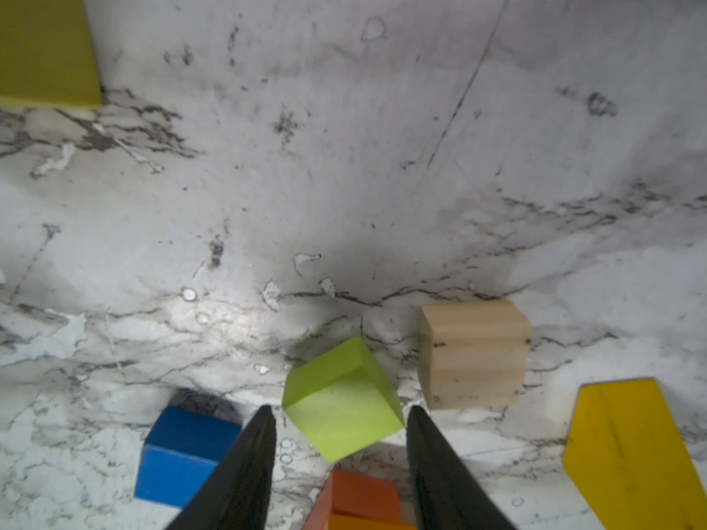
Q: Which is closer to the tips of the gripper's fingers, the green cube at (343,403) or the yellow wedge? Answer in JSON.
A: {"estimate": "green cube"}
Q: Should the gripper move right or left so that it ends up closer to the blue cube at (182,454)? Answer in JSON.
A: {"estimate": "left"}
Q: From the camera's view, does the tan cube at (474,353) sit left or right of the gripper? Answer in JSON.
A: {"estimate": "right"}
